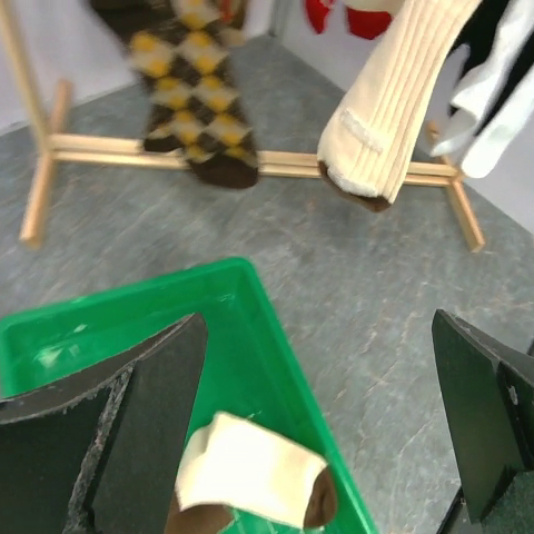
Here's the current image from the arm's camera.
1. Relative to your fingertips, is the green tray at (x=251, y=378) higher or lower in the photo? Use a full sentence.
The green tray at (x=251, y=378) is lower in the photo.
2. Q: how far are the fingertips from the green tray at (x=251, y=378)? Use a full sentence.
The green tray at (x=251, y=378) is located 35.2 centimeters from the end effector's fingertips.
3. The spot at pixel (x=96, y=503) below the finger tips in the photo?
Yes.
